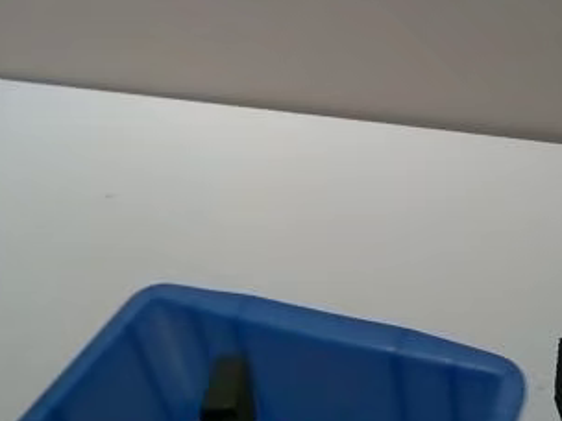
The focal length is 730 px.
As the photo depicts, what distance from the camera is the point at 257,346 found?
0.322 metres

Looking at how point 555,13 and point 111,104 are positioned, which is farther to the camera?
point 111,104

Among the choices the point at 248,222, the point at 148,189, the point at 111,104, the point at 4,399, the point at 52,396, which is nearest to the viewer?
the point at 52,396

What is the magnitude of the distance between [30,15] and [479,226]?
1.492ft

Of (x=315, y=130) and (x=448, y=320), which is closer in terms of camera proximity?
(x=448, y=320)

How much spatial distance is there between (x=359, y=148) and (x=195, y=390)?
23.5cm

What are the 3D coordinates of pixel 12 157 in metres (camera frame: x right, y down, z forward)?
(-0.211, -0.043, 0.612)

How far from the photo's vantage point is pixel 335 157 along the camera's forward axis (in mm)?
528

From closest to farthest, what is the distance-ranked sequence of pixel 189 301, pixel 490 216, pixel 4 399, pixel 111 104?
pixel 189 301, pixel 4 399, pixel 490 216, pixel 111 104

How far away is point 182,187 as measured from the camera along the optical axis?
536 millimetres

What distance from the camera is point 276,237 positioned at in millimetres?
473

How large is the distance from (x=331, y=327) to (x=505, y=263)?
0.517ft

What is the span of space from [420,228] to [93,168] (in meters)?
0.265

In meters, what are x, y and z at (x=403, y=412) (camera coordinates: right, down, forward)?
(0.051, 0.084, 0.302)

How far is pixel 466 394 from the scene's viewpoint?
0.906ft

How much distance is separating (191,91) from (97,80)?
0.100 m

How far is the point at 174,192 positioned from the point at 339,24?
170 mm

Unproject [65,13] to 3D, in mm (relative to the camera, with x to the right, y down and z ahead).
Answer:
(-184, -171, 654)

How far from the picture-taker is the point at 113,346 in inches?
12.72

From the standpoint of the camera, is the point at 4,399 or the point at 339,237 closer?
the point at 4,399

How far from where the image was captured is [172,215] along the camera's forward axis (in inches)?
20.17

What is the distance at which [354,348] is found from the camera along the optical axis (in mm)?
293

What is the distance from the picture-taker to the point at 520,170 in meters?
0.473
